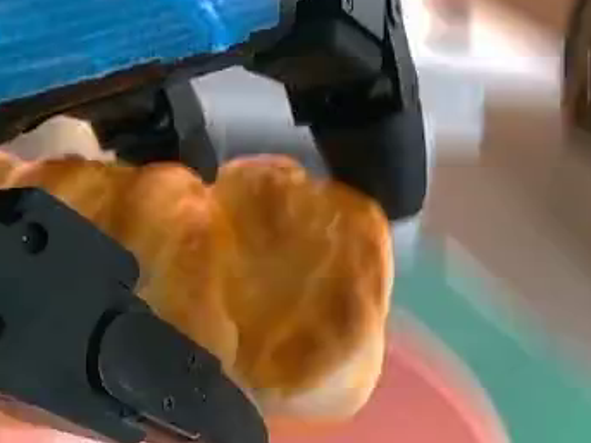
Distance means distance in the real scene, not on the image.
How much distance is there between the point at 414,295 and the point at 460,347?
5.9 centimetres

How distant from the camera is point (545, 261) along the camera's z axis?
2222 mm

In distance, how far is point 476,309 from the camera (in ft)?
1.475

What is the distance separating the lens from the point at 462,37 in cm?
104.7

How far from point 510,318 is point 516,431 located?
11.3cm

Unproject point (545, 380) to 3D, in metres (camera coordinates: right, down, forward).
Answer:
(0.144, 0.091, 0.387)

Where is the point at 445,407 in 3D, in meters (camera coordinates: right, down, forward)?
(0.050, 0.062, 0.225)

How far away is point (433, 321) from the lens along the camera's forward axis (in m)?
0.431

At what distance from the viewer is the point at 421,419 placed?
23.2 cm

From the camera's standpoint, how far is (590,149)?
10.486 feet

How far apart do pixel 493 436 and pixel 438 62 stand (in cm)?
88.8

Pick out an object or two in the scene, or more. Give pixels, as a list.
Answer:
- bread [266, 276]

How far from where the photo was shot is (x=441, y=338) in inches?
16.28

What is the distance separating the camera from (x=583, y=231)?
2444 mm
